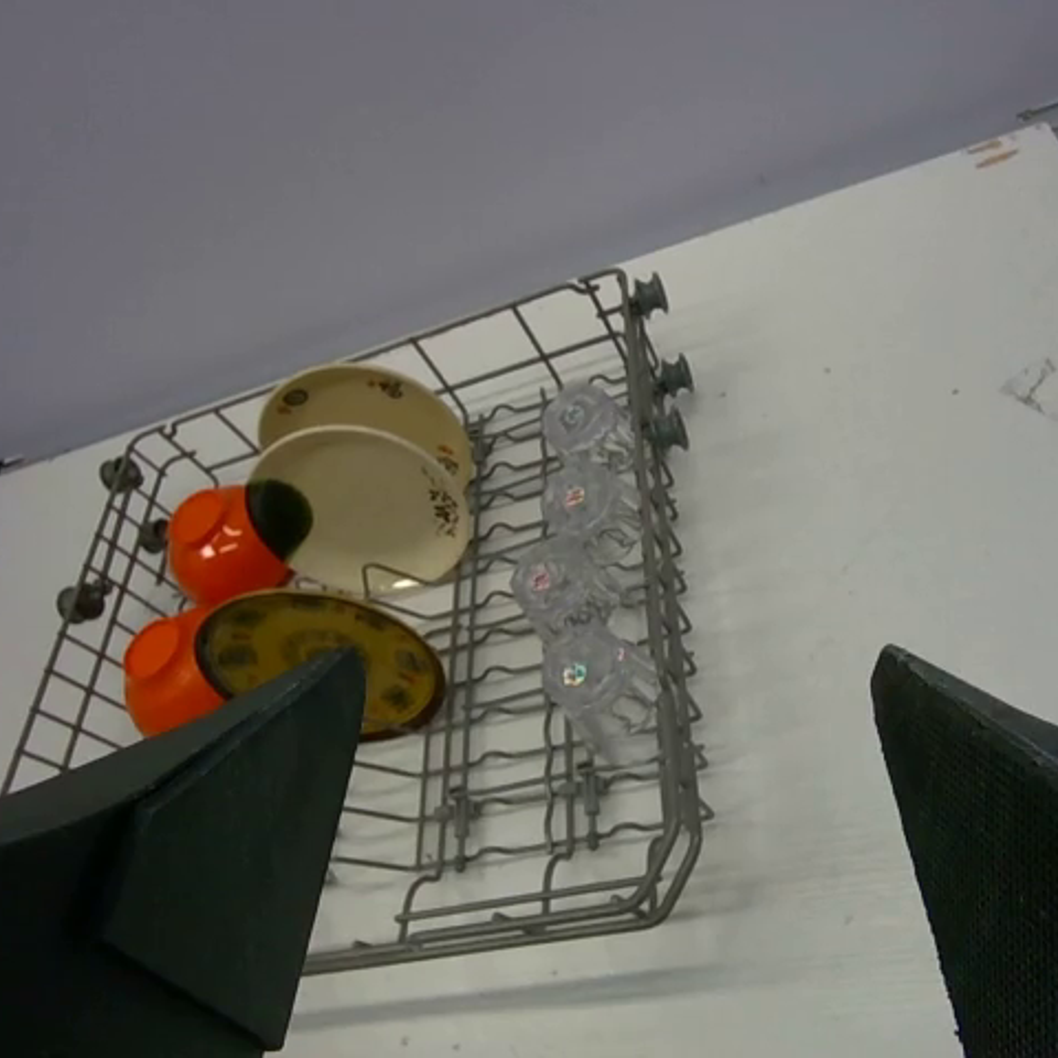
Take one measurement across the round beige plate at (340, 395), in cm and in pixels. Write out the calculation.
Physical span ≈ 13.4 cm
Opposite edges: (270, 398), (465, 434)
Apparent span = √((465 − 270)² + (434 − 398)²) = 198 px
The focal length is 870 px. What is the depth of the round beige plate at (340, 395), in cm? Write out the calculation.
Depth = focal length × physical span ÷ apparent span = 870 × 13.4 ÷ 198 = 58.9 cm
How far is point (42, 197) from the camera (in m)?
0.721
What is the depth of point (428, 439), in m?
0.627
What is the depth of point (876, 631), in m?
0.495
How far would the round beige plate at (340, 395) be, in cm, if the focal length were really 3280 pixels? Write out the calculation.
Depth = focal length × physical span ÷ apparent span = 3280 × 13.4 ÷ 198 = 222.0 cm
